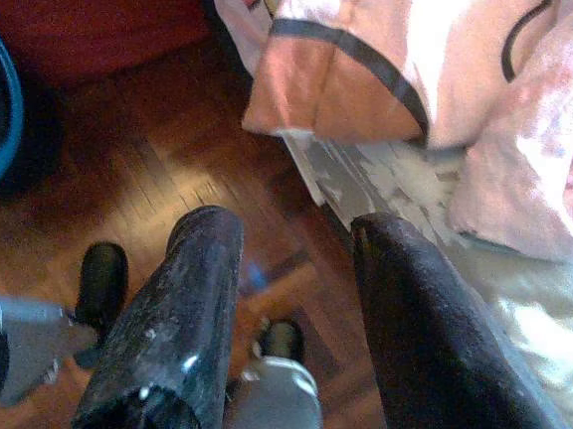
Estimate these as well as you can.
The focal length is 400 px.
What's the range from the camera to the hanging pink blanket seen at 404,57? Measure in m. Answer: About 0.232 m.
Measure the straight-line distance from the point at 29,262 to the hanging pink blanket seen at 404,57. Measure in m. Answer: About 0.664 m.
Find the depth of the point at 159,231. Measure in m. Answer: About 0.663 m.
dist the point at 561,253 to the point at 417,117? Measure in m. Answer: About 0.116 m.
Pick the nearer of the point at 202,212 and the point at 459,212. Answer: The point at 202,212.
